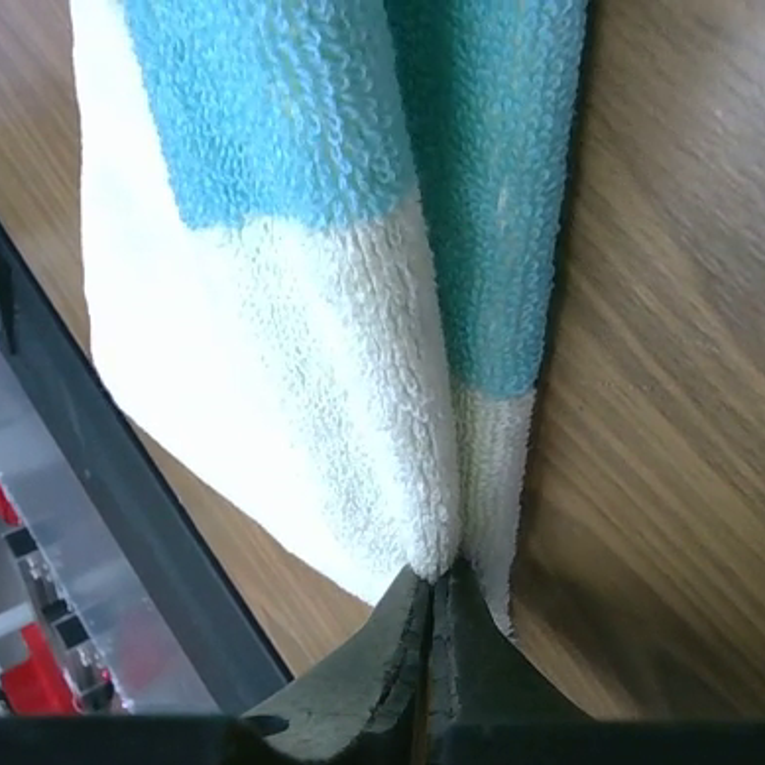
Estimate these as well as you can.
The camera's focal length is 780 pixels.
How far away does the towel @ (x=325, y=177) sit from the point where this was shot? (in cm)
9.3
The gripper needs to line up with the towel @ (x=325, y=177); what side-to-side move does that take? (in cm) Use signs: + is right.
-1.2
